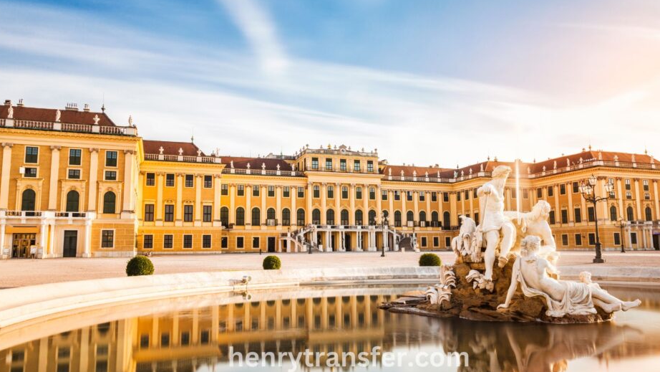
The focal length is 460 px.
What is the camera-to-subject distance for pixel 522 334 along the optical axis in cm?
803

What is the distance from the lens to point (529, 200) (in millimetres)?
66857

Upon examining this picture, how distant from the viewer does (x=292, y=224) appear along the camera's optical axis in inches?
2342

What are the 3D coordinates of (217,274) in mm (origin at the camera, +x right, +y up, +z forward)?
(-3867, -3045, 15784)

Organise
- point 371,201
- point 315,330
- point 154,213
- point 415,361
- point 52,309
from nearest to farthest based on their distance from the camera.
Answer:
point 415,361
point 315,330
point 52,309
point 154,213
point 371,201

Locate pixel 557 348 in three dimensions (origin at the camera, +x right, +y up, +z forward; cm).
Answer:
(338, -242, 693)

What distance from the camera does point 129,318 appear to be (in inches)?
385

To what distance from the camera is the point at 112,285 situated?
1267 cm

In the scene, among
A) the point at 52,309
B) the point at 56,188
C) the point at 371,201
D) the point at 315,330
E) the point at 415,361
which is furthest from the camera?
the point at 371,201

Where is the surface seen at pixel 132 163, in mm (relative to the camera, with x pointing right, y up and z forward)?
(-17171, 1918, 39923)

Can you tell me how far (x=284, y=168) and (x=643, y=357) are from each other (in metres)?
57.2

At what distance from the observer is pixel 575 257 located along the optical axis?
32272 mm

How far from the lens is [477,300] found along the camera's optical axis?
10247 millimetres

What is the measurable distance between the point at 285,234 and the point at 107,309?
154 ft

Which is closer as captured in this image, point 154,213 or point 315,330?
point 315,330

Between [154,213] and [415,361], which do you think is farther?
[154,213]

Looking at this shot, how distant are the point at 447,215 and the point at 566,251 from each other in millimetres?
22567

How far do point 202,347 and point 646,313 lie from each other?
9085 mm

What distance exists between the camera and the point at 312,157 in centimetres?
6146

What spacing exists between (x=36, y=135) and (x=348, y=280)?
32.5m

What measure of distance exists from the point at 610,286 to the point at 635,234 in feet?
155

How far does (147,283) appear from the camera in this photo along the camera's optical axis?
13657 millimetres

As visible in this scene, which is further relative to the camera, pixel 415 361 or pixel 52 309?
pixel 52 309
